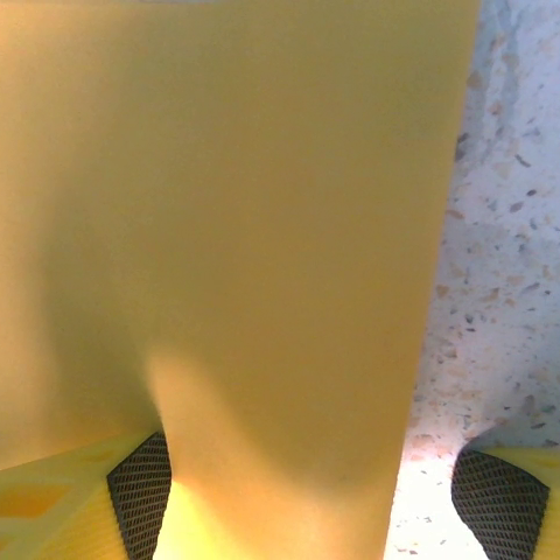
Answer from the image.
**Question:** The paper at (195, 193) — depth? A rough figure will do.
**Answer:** 3 in.

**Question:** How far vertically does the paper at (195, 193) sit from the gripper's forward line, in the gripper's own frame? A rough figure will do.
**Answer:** Up: 2 in.

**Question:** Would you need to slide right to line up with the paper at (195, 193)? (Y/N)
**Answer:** N.

